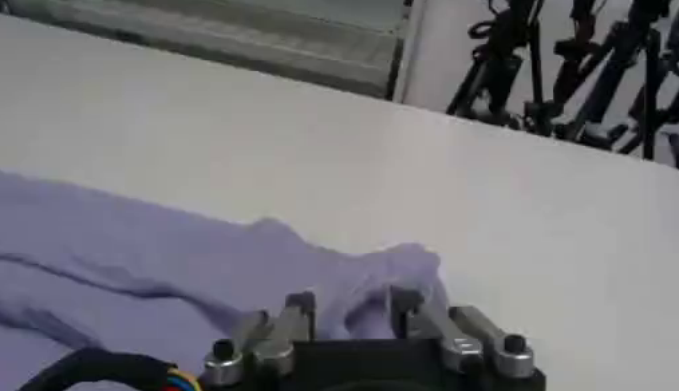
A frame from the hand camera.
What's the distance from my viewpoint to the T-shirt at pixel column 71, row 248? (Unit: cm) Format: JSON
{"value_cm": 30.6}
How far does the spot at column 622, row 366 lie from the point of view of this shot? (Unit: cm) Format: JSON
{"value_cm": 28.6}
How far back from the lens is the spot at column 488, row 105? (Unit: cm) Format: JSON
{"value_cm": 104.9}
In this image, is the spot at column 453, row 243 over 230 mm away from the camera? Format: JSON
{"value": true}
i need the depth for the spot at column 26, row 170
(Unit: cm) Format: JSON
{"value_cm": 38.0}
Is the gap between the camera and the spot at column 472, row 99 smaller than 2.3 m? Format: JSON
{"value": true}
